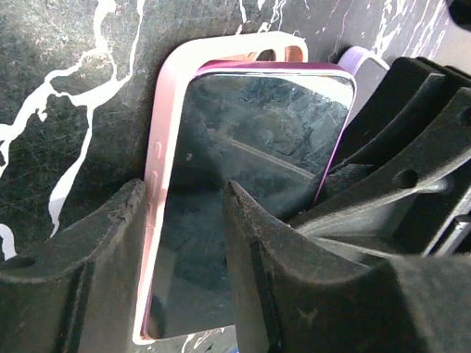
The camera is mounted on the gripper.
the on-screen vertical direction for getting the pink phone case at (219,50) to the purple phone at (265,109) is down
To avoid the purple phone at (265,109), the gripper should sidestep left.
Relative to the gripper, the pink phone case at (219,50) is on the right.
